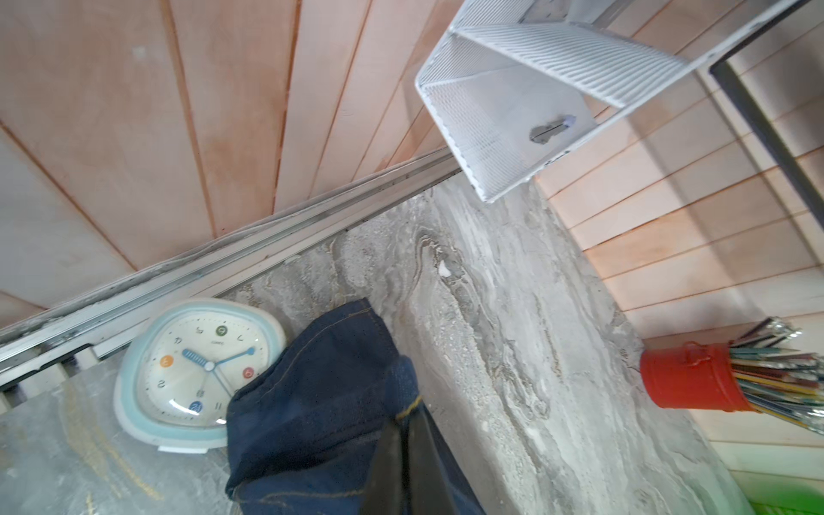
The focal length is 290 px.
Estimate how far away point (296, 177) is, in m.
0.318
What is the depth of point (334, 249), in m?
0.322
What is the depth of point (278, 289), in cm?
28.3
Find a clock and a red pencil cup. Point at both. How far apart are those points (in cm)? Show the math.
Clock: at (210, 344), depth ≈ 22.1 cm
Red pencil cup: at (688, 378), depth ≈ 44.6 cm
Offset in the image plane ≈ 60.0 cm
Depth offset = 44.6 − 22.1 = 22.5 cm
Straight-line distance = √(offset in the image plane² + depth offset²) = √(60.0² + 22.5²) = 64.1 cm
